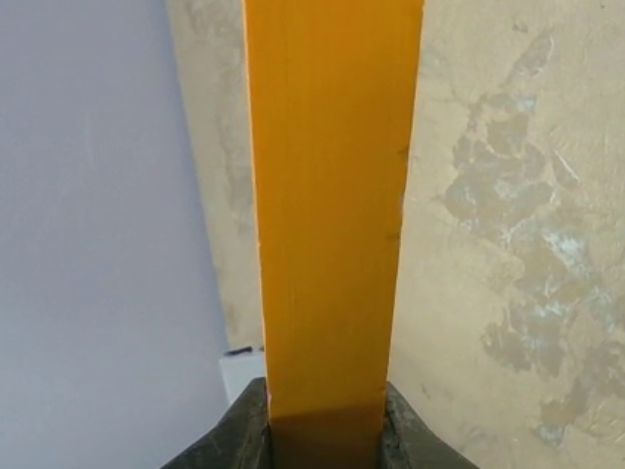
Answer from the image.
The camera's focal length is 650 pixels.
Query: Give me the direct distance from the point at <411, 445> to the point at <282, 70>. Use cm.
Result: 5.8 cm.
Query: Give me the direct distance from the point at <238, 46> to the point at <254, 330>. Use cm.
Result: 30.1 cm.
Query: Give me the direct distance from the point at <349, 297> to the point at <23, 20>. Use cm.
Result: 76.0 cm.
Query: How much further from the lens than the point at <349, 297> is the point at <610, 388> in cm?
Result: 18.5 cm.
